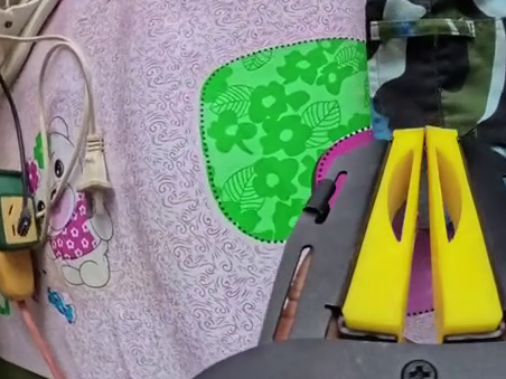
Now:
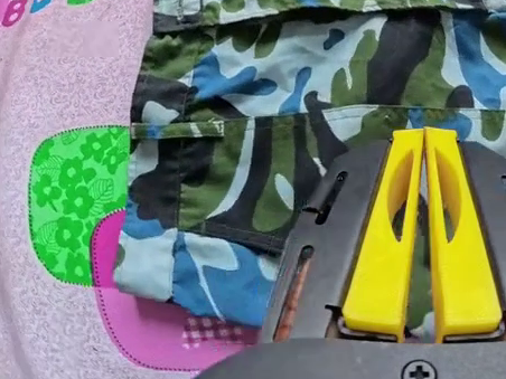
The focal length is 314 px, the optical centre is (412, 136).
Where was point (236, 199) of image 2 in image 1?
[499, 102]
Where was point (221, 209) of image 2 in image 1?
[488, 113]
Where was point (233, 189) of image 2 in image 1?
[493, 92]
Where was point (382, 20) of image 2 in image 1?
out of view
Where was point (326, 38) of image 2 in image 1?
out of view
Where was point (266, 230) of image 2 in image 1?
out of view
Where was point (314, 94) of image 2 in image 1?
out of view
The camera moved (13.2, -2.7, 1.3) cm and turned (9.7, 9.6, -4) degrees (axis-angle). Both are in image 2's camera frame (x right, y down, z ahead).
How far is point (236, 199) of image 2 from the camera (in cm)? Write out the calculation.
In image 1: (499, 102)
Lens distortion: too large to triangulate
Depth ~ 17.7 cm
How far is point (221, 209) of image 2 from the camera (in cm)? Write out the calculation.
In image 1: (488, 113)
Lens distortion: too large to triangulate
Depth ~ 17.1 cm
